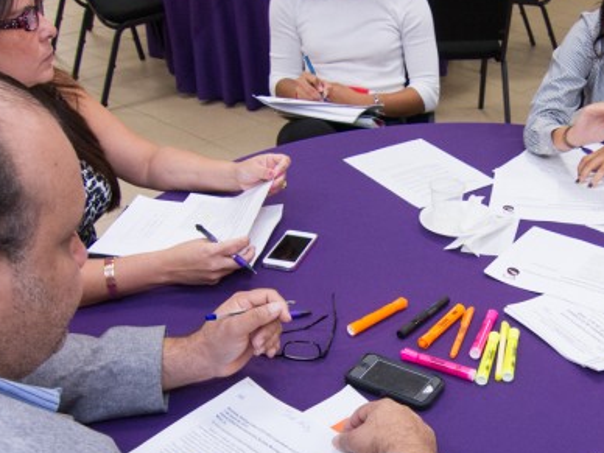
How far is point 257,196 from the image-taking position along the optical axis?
5.96 ft

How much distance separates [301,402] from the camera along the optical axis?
4.14ft

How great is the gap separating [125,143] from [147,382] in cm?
108

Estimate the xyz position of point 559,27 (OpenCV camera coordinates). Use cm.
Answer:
(210, -163, 619)

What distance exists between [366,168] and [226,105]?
299 centimetres

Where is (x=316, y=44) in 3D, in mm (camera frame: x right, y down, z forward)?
(83, -660, 3024)

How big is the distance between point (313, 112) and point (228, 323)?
1.22m

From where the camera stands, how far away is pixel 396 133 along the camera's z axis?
226 cm

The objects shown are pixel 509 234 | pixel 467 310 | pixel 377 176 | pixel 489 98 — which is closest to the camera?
pixel 467 310

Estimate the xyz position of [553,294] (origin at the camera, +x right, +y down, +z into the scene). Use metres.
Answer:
(0.50, 0.13, 1.46)

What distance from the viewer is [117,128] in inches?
91.4

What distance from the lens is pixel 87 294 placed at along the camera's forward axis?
160 cm

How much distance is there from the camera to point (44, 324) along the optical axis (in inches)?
36.8

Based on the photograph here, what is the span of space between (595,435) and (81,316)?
981 millimetres

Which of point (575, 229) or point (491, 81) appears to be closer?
point (575, 229)

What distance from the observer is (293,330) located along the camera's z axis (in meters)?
1.44

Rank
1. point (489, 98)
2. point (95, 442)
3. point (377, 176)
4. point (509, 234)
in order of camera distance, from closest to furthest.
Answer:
point (95, 442)
point (509, 234)
point (377, 176)
point (489, 98)

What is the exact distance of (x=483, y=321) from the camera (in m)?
1.39

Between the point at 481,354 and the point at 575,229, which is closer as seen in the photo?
the point at 481,354

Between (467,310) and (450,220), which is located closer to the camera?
(467,310)

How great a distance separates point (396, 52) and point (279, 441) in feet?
7.09

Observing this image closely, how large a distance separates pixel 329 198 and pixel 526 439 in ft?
3.02

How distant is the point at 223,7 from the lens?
469 centimetres
